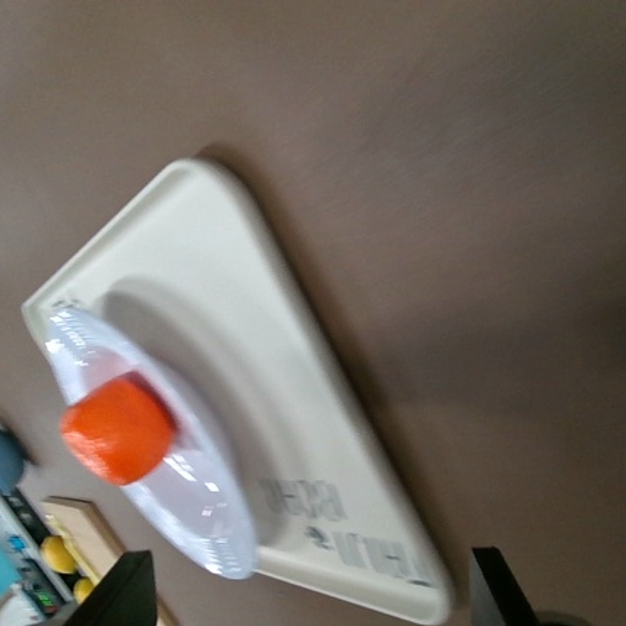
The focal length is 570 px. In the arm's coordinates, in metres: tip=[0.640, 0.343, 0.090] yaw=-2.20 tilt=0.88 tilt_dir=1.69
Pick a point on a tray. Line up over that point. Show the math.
Tray: at (275, 367)
Going straight down, the gripper lands at: (476, 397)
Gap right in the picture ~ -0.108 m
Gap up in the picture ~ -0.037 m, after correcting for the viewing angle (in raw pixels, the point is above the landing spot)
Picture right, in the arm's axes = (cos(yaw), sin(yaw)) = (cos(-2.20), sin(-2.20)) = (-0.589, -0.808)
Picture up, in the arm's axes = (-sin(yaw), cos(yaw)) = (0.808, -0.589)
Move = gap right * picture right + gap up * picture up = -0.108 * (-0.589, -0.808) + (-0.037) * (0.808, -0.589) = (0.034, 0.109) m
Target = tip + move = (0.640, 0.343) + (0.034, 0.109) = (0.674, 0.452) m
Length of the move = sqrt(0.034**2 + 0.109**2) = 0.114 m
Lined up to begin with (within 0.02 m)? 0.114 >= 0.02, so no
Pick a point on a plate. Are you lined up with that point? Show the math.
Plate: at (206, 515)
Going straight down, the gripper lands at: (476, 397)
Gap right in the picture ~ -0.179 m
Gap up in the picture ~ -0.202 m
Picture right, in the arm's axes = (cos(yaw), sin(yaw)) = (cos(-2.20), sin(-2.20)) = (-0.589, -0.808)
Picture up, in the arm's axes = (-sin(yaw), cos(yaw)) = (0.808, -0.589)
Move = gap right * picture right + gap up * picture up = -0.179 * (-0.589, -0.808) + (-0.202) * (0.808, -0.589) = (-0.058, 0.264) m
Target = tip + move = (0.640, 0.343) + (-0.058, 0.264) = (0.582, 0.607) m
Length of the move = sqrt((-0.058)**2 + 0.264**2) = 0.270 m
Lined up (within 0.02 m)? 0.270 >= 0.02, so no
